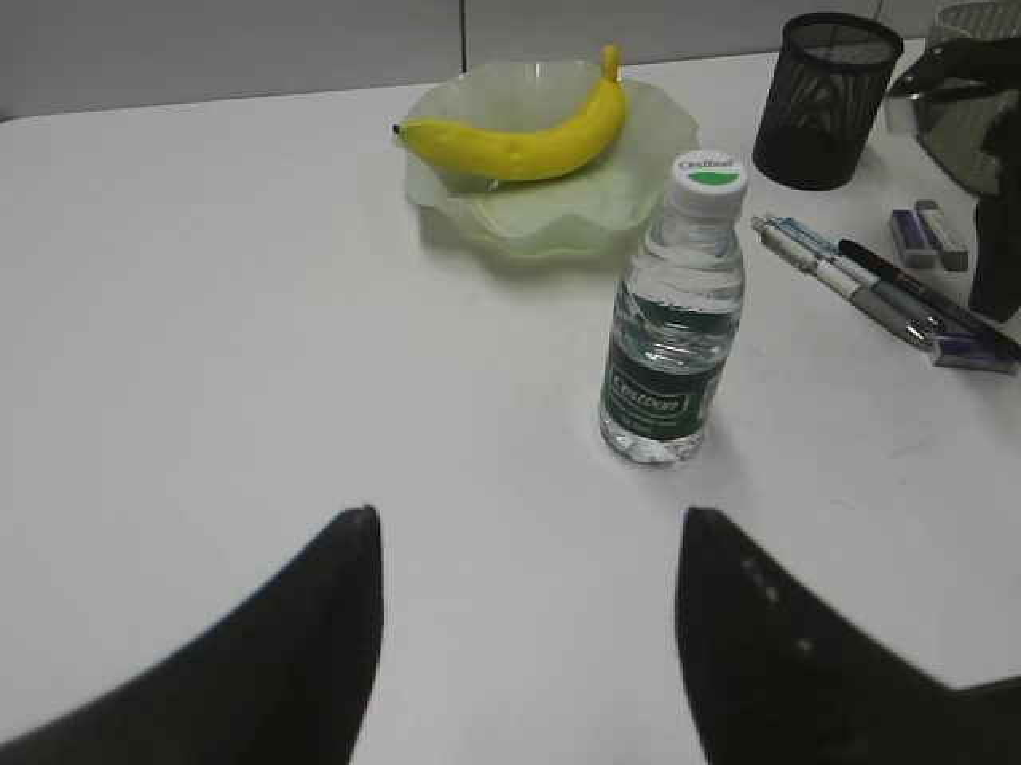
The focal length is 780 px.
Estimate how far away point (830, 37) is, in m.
0.583
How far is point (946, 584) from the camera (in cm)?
38.2
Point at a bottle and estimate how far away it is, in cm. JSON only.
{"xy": [674, 319], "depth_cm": 34.1}
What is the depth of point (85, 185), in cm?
59.5
